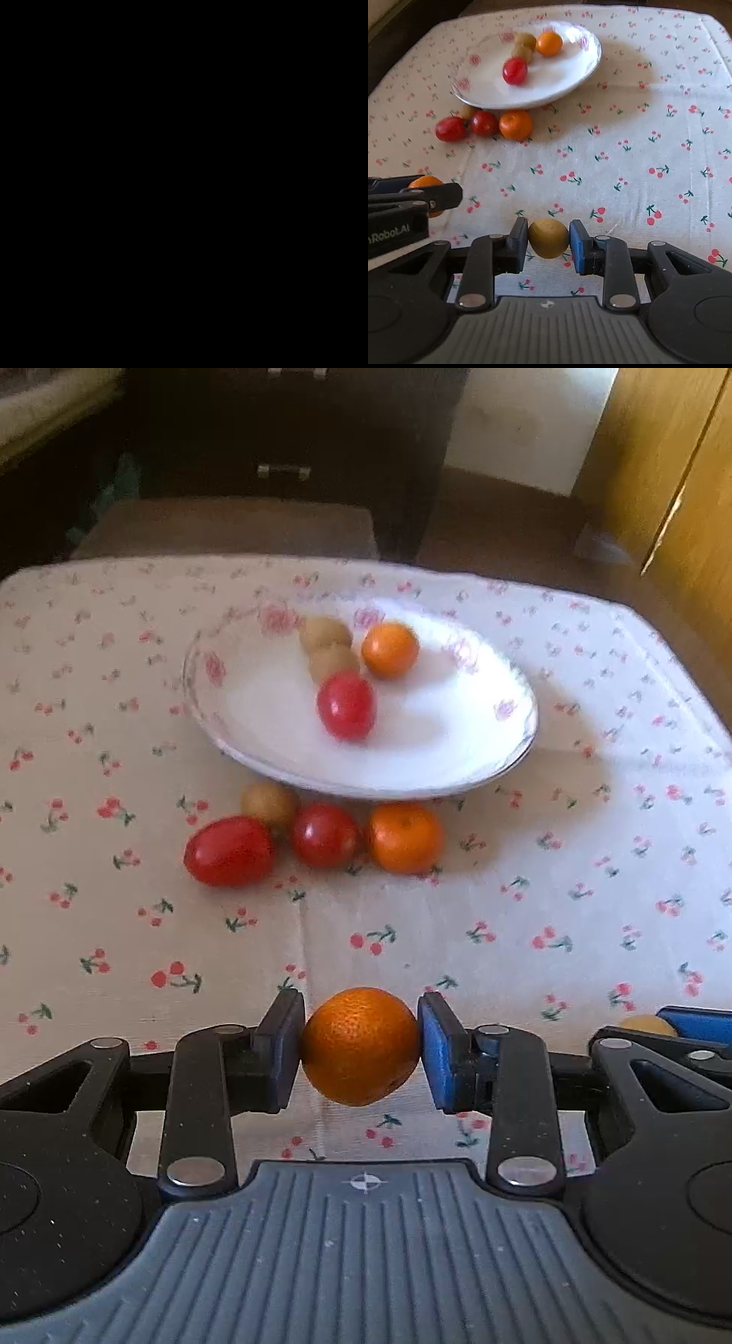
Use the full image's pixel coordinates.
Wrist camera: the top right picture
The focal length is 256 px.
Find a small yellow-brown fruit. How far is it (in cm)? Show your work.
Position in the image: (548, 238)
Edges: (548, 218), (548, 258)
Apparent size = 258 - 218 = 40 px
True size ≈ 2.2 cm
Depth = focal length * true size / apparent size = 256 * 2.2 / 40 = 14.1 cm
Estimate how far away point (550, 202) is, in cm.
21.9
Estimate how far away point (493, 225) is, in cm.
21.7
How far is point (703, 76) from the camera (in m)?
0.261
